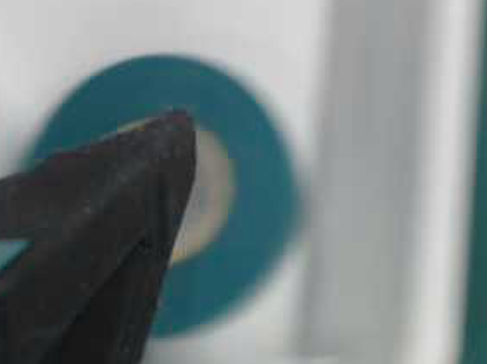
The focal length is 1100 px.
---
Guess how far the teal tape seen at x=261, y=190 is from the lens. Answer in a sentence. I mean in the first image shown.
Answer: The distance between the lens and the teal tape seen at x=261, y=190 is 10.8in.
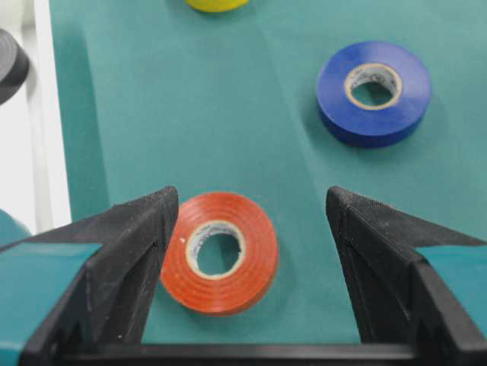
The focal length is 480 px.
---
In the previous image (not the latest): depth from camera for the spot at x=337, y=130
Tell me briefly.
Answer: The depth of the spot at x=337, y=130 is 11.4in.
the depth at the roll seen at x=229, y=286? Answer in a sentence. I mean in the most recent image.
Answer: The roll seen at x=229, y=286 appears at a camera distance of 11.3in.
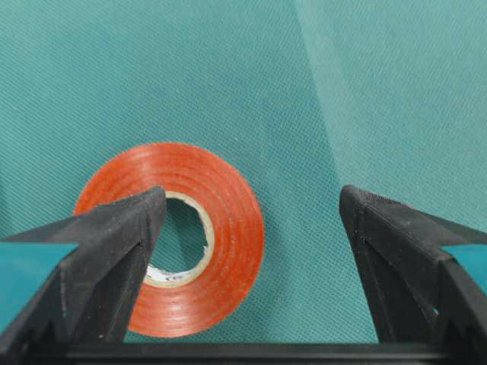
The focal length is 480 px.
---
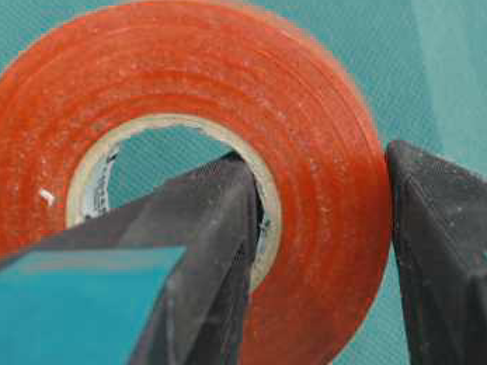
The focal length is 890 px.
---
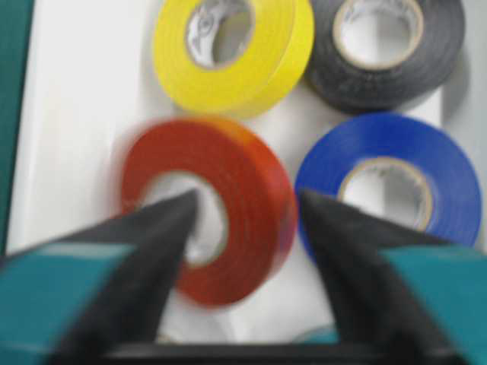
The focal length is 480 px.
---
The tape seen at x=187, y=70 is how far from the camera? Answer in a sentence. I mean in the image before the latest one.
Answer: Seen from the camera, the tape seen at x=187, y=70 lies at a depth of 5.2in.
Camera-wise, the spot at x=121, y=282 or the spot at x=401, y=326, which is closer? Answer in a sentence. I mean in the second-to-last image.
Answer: Looking at the spot at x=121, y=282 and the spot at x=401, y=326, the camera sits closer to the spot at x=121, y=282.
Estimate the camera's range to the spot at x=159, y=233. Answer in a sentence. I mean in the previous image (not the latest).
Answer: The image puts the spot at x=159, y=233 at a depth of 4.2in.
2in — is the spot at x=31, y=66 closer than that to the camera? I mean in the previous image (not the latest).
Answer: No
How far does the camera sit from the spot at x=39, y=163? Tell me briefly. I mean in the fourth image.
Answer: Measured from the camera, the spot at x=39, y=163 is 5.4in away.
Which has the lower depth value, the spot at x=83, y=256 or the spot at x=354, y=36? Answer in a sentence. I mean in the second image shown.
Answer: Comparing the spot at x=83, y=256 with the spot at x=354, y=36, the nearer to the camera is the spot at x=83, y=256.
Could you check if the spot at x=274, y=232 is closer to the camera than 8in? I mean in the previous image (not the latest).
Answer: Yes
